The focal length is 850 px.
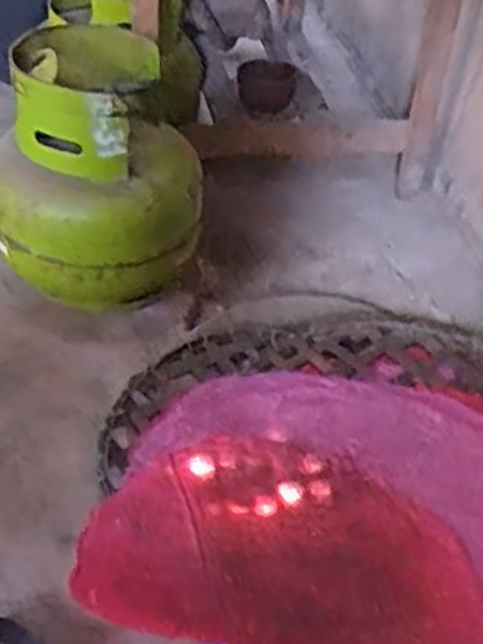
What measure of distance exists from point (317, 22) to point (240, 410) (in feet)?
4.328

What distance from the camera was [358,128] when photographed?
4.178ft

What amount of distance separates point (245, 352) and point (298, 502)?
0.228 metres

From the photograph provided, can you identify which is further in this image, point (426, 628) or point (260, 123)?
point (260, 123)

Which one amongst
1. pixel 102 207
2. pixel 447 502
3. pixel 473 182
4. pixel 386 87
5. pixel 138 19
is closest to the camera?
pixel 447 502

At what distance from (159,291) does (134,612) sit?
438 mm

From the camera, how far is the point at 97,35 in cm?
101.6

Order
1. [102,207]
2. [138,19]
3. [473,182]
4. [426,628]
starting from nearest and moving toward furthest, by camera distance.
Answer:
[426,628] → [102,207] → [138,19] → [473,182]

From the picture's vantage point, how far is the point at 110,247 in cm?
96.9

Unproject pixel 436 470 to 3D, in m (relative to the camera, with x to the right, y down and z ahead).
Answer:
(0.206, 0.156, 0.890)

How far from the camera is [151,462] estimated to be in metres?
0.854

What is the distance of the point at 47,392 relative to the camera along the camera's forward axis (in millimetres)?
918

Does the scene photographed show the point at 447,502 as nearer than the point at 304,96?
Yes

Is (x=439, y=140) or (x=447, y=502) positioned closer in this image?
(x=447, y=502)

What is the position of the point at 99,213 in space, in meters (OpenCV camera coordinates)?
(-0.158, -0.120, 0.955)

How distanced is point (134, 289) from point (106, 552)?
385 millimetres

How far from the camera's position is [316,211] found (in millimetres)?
1260

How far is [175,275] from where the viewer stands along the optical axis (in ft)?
3.423

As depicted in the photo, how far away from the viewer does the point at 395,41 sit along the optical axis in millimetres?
1554

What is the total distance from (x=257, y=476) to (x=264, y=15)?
92.9cm

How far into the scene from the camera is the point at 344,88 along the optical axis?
165.0 centimetres

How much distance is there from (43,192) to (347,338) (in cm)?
39.7

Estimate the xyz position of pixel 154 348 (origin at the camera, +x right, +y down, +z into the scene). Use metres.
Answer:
(-0.098, 0.030, 0.964)
